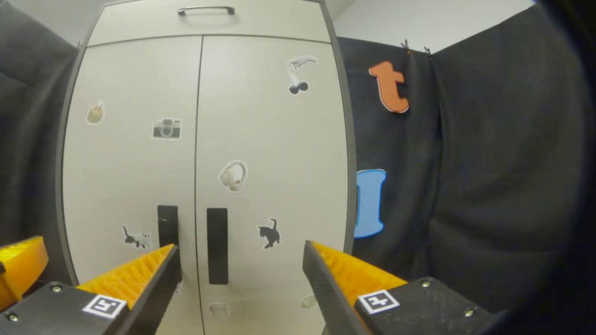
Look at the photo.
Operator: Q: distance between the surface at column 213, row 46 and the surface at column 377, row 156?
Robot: 750 millimeters
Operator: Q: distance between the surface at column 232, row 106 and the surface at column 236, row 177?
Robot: 126 millimeters
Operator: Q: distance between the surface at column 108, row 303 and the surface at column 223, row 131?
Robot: 307 millimeters
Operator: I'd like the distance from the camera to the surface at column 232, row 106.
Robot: 338 millimeters
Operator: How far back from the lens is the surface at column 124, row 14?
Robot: 281 millimeters
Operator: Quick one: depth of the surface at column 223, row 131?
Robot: 331 millimeters
